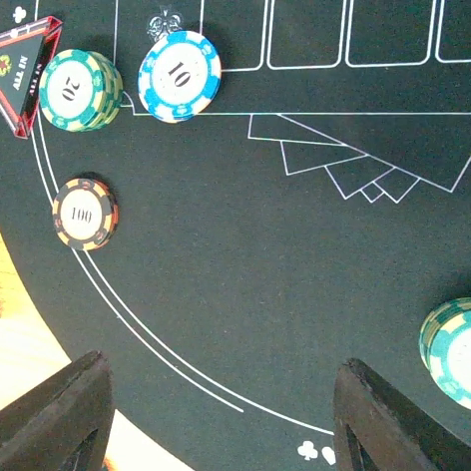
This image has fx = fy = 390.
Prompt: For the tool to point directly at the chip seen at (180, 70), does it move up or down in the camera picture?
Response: Needs to go up.

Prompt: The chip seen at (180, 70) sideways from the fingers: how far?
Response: About 2.3 cm to the left.

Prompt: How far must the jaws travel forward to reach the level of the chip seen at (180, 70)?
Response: Still 12.8 cm.

